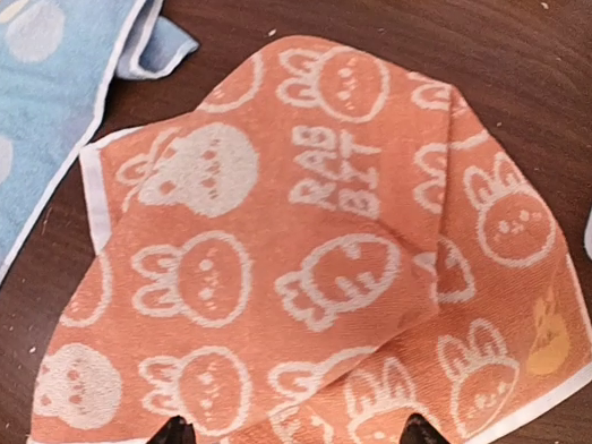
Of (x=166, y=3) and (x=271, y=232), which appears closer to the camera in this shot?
(x=271, y=232)

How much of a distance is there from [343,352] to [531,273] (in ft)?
0.387

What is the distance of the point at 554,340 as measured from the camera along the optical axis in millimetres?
195

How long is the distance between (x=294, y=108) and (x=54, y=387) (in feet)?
0.690

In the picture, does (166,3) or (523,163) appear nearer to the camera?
(523,163)

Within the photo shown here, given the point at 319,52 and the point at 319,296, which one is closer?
the point at 319,296

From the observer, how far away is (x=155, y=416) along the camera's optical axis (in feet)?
0.612

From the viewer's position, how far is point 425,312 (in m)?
0.170

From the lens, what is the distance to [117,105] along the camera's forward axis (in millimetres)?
229

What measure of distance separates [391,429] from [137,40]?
0.902 ft

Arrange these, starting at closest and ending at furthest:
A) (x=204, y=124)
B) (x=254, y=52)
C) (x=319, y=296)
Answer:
(x=319, y=296) < (x=204, y=124) < (x=254, y=52)

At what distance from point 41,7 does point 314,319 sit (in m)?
0.267

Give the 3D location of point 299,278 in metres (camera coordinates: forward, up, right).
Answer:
(0.178, -0.026, 0.002)

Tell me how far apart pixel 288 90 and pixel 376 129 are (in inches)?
2.16

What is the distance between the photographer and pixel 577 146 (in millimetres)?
215

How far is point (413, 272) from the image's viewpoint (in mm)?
175

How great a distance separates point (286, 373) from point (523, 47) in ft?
0.883

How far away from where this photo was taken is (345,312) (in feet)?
0.565

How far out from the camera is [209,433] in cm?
17.8

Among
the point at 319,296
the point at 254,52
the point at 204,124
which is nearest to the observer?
the point at 319,296

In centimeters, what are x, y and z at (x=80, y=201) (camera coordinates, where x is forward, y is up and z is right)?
(22.0, 1.4, -13.8)

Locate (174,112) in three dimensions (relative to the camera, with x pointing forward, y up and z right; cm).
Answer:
(22.6, 6.9, -7.5)

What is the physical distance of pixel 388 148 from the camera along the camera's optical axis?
0.207 m
